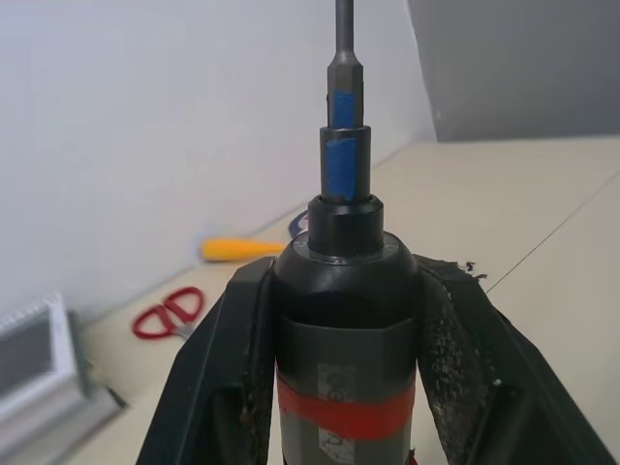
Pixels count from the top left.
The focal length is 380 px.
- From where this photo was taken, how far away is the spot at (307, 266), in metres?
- 0.08 metres.
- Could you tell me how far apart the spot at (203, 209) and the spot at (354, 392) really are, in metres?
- 0.54 metres.
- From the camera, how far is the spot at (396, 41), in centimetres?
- 74 centimetres.
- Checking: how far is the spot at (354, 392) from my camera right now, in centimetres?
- 8 centimetres.
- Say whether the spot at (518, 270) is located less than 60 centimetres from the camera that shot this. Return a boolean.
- True
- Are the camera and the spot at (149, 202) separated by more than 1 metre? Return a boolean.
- False
